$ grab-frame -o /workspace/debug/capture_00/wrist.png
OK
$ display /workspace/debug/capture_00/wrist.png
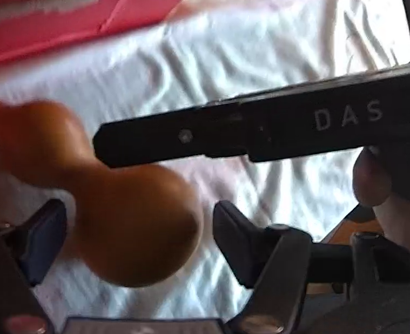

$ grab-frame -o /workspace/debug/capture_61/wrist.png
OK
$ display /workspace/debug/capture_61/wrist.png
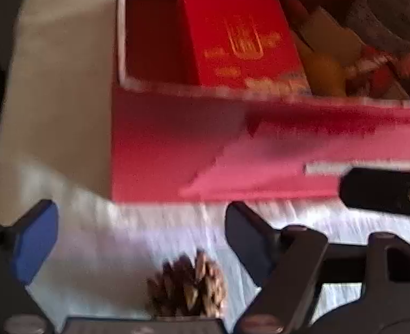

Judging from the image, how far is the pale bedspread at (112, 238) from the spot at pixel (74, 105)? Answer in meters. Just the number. 0.103
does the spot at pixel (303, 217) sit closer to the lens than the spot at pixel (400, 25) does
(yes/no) yes
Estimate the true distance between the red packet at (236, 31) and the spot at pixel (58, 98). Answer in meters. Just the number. 0.140
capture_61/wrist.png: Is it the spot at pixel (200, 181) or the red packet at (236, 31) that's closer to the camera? spot at pixel (200, 181)
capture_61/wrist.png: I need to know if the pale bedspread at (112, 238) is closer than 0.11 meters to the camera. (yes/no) no
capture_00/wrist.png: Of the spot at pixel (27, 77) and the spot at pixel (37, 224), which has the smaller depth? spot at pixel (37, 224)
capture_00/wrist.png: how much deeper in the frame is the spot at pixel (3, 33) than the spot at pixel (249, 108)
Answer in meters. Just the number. 0.030
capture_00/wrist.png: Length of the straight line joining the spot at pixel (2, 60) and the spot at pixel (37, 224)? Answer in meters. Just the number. 0.104
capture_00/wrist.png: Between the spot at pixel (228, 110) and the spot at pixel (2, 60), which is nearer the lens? spot at pixel (228, 110)
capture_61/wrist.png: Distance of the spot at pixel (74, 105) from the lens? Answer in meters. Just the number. 0.281
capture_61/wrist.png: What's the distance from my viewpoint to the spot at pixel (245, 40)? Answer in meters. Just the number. 0.276
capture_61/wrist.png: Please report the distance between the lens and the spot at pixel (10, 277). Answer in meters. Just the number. 0.073
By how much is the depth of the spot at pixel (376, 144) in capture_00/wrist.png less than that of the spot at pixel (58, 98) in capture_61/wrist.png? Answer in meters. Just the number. 0.171
